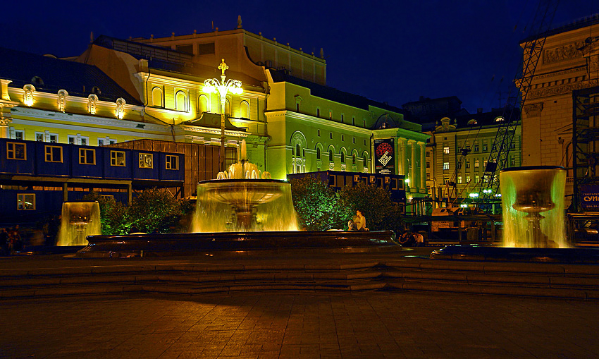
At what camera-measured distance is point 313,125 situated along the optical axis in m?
69.2

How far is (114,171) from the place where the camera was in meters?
42.6

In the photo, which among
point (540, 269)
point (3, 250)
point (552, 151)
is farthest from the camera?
point (552, 151)

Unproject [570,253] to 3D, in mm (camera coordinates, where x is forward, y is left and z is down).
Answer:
(9445, -4483, 1224)

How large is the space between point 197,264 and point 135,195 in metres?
37.8

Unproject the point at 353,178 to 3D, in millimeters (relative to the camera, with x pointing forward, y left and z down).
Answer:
(54000, -5099, -67)

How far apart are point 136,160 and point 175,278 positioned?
35914mm

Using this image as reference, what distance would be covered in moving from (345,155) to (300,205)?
37.6 meters

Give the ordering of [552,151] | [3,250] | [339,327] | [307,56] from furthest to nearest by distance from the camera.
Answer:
1. [307,56]
2. [552,151]
3. [3,250]
4. [339,327]

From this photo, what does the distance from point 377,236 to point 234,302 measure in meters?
5.49

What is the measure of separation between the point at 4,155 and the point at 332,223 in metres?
21.8

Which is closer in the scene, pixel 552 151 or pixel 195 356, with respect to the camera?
pixel 195 356

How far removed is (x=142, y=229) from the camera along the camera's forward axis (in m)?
30.1

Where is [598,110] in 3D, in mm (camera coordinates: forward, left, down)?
(38844, -20355, -4699)

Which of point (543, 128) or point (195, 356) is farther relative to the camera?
point (543, 128)

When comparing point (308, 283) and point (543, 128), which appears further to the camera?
point (543, 128)

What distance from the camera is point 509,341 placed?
613cm

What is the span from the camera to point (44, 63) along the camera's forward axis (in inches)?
1972

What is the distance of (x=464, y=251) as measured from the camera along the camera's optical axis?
10758 millimetres

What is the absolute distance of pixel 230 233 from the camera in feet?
41.1

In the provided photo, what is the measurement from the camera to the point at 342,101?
74438mm

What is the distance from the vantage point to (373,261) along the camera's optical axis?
398 inches

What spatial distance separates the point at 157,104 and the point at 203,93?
18.1ft
